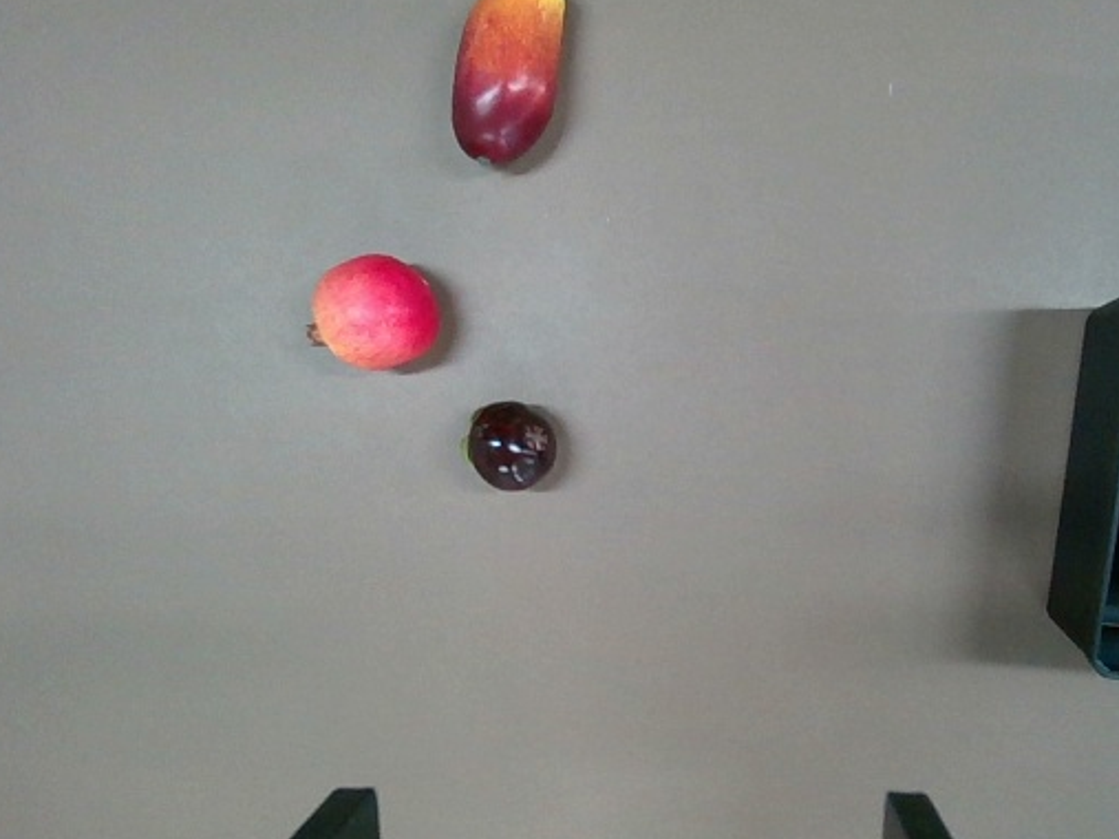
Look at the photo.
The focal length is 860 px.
**Question:** I'm about to grab the dark plum at (513, 438). How wide is it? (Unit: meters) Reply in plain English.
**Answer:** It measures about 0.058 meters.

